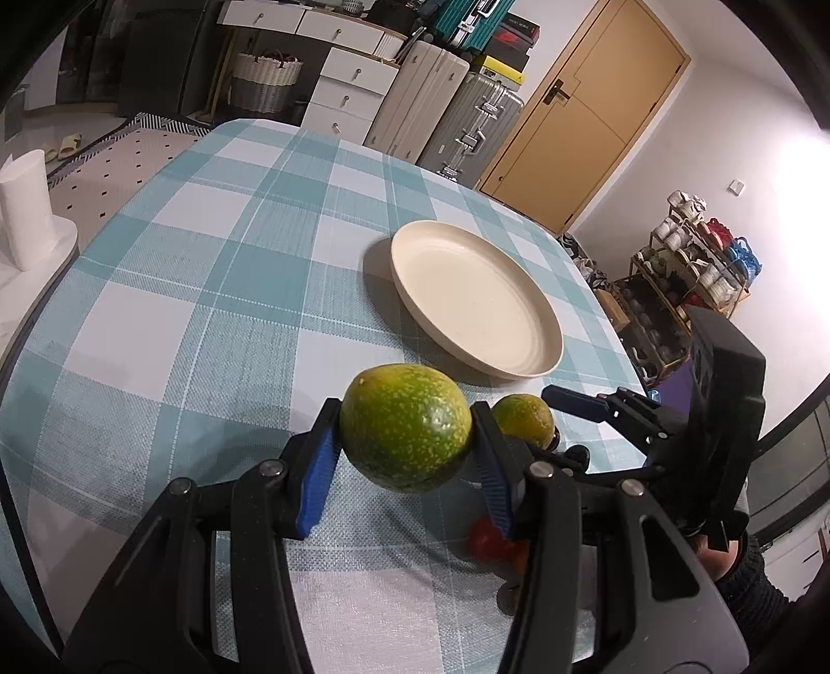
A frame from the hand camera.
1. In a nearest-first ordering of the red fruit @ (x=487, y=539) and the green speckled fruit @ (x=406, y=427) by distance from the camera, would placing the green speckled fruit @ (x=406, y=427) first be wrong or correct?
correct
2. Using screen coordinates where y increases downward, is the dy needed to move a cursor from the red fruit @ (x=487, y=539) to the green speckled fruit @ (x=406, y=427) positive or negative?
negative
